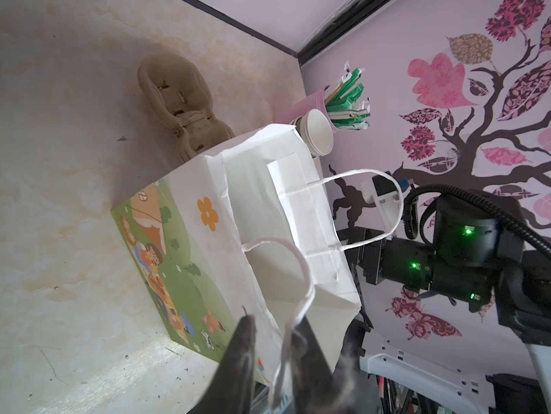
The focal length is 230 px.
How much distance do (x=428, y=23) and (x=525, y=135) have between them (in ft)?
1.11

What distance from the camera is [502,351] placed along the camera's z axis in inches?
23.74

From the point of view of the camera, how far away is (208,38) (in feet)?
1.65

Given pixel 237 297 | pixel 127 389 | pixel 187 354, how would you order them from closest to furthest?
pixel 237 297, pixel 127 389, pixel 187 354

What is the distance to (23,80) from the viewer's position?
0.28m

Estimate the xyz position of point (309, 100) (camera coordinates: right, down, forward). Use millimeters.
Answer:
(80, -241, 549)

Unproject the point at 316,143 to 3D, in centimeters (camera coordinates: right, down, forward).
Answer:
(7.9, -11.5, 44.2)

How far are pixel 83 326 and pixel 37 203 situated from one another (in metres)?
0.15

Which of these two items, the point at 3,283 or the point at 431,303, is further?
the point at 431,303

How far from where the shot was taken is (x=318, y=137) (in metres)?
0.45

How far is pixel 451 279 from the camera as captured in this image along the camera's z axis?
0.28m

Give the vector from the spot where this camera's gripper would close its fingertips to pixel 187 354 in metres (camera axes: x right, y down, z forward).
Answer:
(-0.141, 0.175, 0.284)

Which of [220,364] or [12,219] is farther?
[12,219]

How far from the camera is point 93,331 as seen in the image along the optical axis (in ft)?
0.98

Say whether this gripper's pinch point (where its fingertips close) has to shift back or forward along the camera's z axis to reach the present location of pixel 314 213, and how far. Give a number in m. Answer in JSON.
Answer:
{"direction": "forward", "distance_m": 0.161}

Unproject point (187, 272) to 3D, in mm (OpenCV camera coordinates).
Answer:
(-86, 59, 225)

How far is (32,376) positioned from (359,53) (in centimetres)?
92.9

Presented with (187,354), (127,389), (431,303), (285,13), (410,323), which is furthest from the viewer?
(410,323)

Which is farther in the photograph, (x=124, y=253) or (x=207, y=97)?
(x=207, y=97)

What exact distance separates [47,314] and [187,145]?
0.853 ft

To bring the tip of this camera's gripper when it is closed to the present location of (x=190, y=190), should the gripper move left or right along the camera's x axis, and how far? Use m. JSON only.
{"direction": "left", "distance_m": 0.063}

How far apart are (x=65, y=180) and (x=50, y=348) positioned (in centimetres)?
18.8

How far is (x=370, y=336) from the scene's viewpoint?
1.592ft

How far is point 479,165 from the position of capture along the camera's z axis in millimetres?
566

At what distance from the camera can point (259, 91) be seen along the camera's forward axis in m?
0.60

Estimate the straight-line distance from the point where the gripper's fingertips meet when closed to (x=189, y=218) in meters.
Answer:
0.12

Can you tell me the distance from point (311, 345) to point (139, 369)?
36.8 cm
